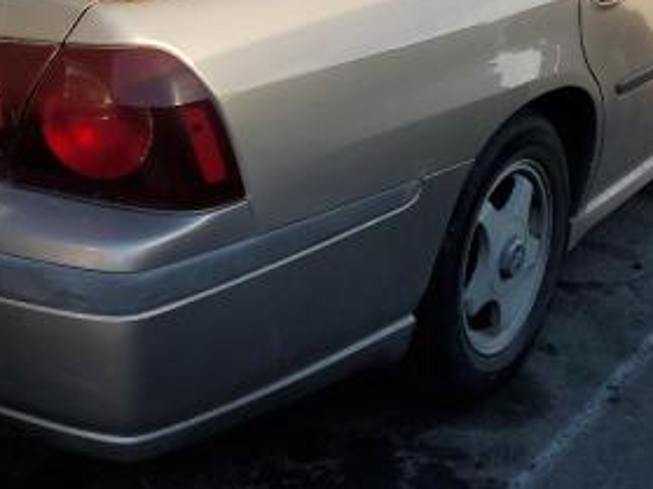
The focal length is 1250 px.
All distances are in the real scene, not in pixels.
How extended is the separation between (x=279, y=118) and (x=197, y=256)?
0.93 ft

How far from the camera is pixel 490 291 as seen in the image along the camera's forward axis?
300 centimetres

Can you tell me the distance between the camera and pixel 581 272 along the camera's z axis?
378 centimetres

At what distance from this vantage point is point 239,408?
2.29m

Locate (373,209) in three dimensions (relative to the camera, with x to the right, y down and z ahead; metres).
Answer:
(0.09, -0.07, 2.38)

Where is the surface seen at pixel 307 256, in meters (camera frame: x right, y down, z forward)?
(-0.03, 0.02, 2.26)

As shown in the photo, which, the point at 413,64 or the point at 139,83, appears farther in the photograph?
the point at 413,64

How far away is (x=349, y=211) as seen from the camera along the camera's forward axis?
7.64 feet

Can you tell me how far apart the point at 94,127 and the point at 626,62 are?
5.41 feet

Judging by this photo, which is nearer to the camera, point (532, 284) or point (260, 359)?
point (260, 359)

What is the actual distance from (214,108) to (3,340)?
522 millimetres

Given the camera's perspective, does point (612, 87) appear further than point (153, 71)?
Yes

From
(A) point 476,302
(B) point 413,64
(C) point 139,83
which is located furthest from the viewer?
(A) point 476,302

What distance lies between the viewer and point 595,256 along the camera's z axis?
3.89 m

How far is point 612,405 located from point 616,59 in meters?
0.85

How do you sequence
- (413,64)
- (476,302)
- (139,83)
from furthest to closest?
(476,302), (413,64), (139,83)

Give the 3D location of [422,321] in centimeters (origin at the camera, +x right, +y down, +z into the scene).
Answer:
(21, 16, 274)

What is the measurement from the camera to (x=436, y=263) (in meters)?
2.67

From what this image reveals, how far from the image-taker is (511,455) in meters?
2.87

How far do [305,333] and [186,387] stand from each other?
0.92ft

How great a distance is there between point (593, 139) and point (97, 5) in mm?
1572

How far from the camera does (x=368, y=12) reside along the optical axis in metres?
2.33

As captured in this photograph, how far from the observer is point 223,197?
209 centimetres
